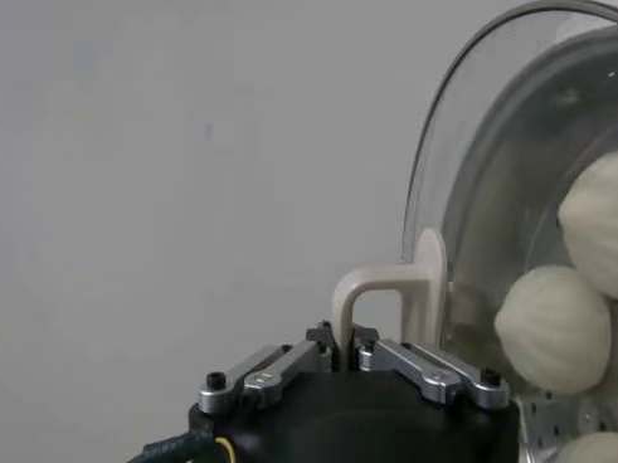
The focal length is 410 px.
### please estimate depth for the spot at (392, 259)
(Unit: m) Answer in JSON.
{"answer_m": 0.487}

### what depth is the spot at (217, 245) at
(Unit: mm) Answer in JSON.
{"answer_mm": 492}

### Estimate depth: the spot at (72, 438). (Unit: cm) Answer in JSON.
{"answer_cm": 51.1}

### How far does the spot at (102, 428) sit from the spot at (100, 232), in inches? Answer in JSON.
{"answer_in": 9.5}

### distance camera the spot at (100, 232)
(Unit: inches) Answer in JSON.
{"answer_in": 19.5}

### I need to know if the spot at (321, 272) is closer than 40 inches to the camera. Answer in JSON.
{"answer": true}

